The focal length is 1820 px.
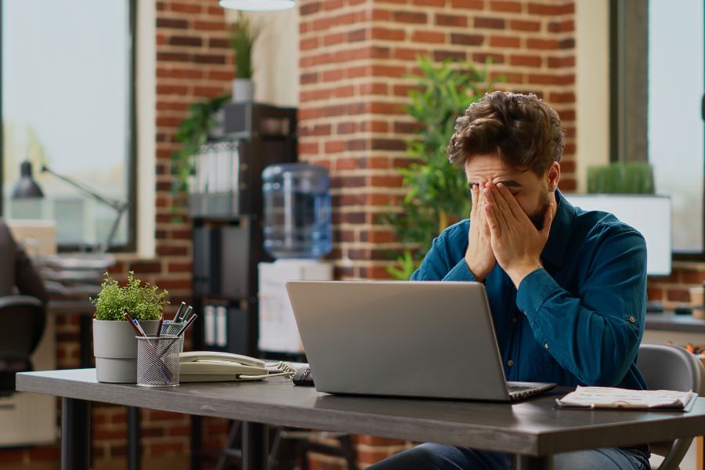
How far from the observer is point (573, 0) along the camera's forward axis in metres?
8.25

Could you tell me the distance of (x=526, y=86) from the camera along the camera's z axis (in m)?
8.15

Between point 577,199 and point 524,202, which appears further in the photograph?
point 577,199

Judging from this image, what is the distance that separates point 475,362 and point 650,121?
5.32 meters

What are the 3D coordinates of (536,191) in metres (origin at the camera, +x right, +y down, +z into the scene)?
(0.37, -0.09, 3.69)

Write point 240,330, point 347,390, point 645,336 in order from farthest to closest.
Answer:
point 240,330 → point 645,336 → point 347,390

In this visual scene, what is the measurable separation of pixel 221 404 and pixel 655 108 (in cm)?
525

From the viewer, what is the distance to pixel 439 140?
7.29 metres

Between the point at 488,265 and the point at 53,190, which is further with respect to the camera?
the point at 53,190

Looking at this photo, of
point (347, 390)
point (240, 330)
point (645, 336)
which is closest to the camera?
point (347, 390)

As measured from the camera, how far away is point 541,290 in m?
3.45

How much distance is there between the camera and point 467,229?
13.2ft

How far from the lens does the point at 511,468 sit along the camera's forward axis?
3281 millimetres

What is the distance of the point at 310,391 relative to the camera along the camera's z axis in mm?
3307

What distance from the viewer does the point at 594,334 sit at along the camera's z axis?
131 inches

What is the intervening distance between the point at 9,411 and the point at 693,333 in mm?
3346

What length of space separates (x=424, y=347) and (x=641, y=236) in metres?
0.84

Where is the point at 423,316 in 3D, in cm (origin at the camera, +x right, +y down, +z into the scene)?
(12, 13, 298)

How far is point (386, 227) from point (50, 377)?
155 inches

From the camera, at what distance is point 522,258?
3555mm

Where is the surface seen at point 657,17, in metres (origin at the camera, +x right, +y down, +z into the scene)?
(1.34, -0.95, 8.00)

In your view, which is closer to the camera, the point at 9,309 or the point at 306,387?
the point at 306,387

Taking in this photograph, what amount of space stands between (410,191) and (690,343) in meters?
1.44
